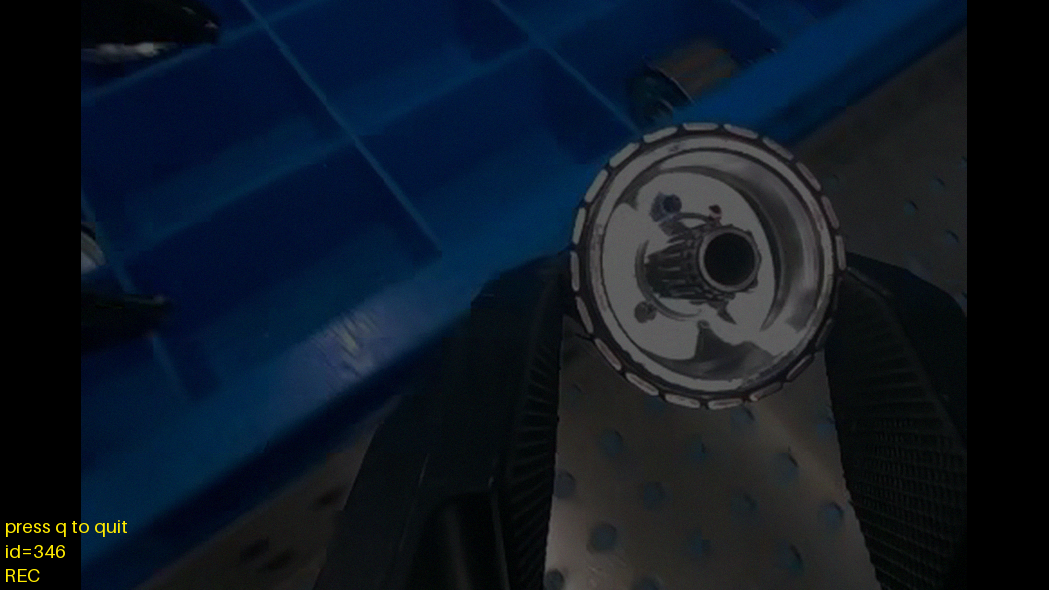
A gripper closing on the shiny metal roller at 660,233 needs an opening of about 4 cm.
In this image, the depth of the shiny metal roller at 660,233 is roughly 10 cm.
